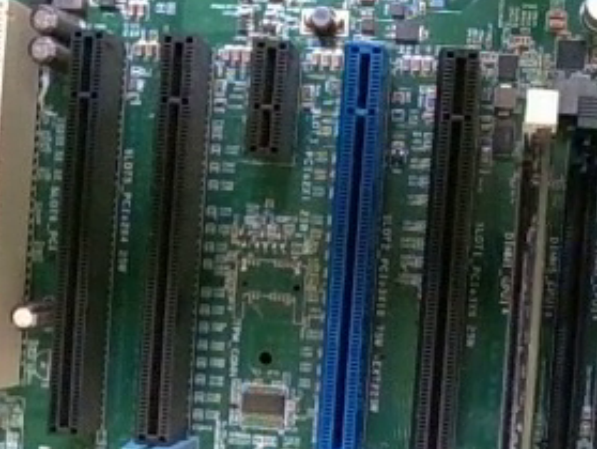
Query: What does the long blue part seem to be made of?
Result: Hard plastic
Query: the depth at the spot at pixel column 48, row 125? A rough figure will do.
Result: 0.21 m
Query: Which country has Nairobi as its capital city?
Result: Kenya
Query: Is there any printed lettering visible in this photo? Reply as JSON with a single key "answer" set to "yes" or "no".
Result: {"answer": "yes"}
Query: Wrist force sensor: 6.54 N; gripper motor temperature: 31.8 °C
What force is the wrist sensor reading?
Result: The wrist force sensor reads 6.54 N.
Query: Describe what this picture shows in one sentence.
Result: It shows a close-up of a green computer circuit board with several long black slots, one blue slot and many tiny electronic components.
